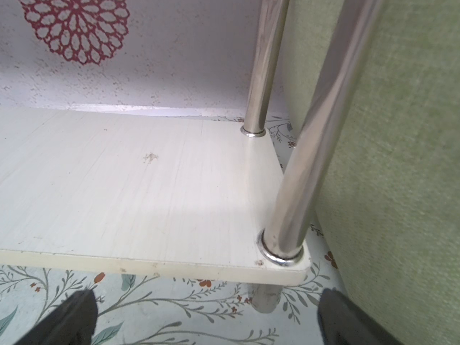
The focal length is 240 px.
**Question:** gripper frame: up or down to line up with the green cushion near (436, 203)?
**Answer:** Move the gripper up.

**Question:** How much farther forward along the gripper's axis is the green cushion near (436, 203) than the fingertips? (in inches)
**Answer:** Roughly 0.8 in ahead of the tips.

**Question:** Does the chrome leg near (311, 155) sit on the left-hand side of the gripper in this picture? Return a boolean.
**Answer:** false

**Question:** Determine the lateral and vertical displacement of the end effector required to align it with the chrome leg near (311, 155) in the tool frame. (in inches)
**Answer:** Shift 2.0 in right and 1.6 in up.

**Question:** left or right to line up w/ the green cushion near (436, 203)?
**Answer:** I'm going with right.

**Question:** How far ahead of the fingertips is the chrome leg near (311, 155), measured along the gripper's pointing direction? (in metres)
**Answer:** About 0.047 m.

